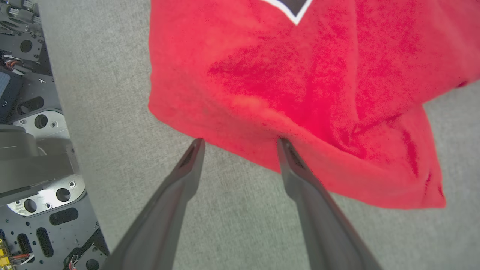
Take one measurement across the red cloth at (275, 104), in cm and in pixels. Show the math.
True span ≈ 17.7 cm
Edges: (149, 104), (421, 104)
Span in the image = 421 - 149 = 272 px
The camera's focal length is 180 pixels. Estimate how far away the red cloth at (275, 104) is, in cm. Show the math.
Distance = focal length · true span / span in the image = 180 · 17.7 / 272 = 11.7 cm
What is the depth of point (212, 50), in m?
0.10
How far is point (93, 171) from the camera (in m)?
0.14
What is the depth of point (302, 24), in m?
0.10
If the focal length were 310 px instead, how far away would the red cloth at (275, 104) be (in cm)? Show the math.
Distance = focal length · true span / span in the image = 310 · 17.7 / 272 = 20.2 cm
